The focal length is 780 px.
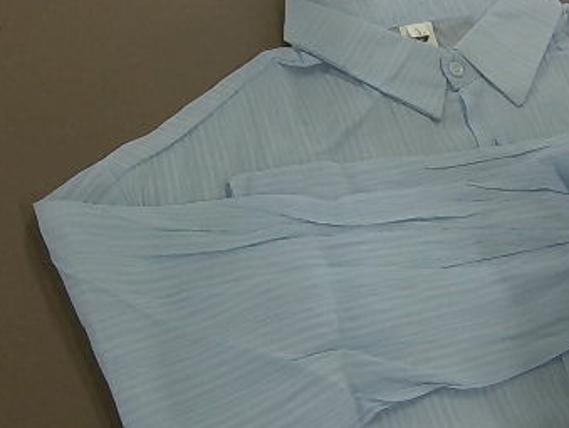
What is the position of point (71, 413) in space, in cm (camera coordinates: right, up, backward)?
(-11.0, -10.3, -41.2)

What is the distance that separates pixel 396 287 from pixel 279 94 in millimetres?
152

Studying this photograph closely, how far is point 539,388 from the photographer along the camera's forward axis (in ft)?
1.49

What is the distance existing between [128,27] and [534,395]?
35.0 cm

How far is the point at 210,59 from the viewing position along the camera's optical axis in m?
0.53

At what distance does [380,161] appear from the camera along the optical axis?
51.0 cm

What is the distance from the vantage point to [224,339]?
1.439ft

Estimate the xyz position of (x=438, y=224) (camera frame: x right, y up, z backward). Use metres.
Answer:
(0.098, -0.006, -0.494)

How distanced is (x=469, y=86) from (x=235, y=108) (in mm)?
168

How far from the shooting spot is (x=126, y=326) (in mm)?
432

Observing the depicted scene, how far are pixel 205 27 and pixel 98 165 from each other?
0.13 m

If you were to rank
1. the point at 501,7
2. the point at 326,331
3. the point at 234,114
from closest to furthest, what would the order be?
the point at 326,331, the point at 234,114, the point at 501,7

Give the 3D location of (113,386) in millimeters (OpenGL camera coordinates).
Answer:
(-90, -91, -417)

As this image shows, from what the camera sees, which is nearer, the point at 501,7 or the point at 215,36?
the point at 215,36

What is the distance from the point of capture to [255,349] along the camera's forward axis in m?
0.44

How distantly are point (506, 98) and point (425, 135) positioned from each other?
0.241ft

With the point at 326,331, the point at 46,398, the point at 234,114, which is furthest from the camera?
the point at 234,114

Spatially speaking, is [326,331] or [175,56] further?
[175,56]

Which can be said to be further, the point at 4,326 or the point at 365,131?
the point at 365,131

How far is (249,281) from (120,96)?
0.15 meters

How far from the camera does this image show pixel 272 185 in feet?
1.60

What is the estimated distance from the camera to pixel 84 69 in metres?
0.51

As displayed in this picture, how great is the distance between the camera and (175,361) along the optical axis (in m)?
0.43
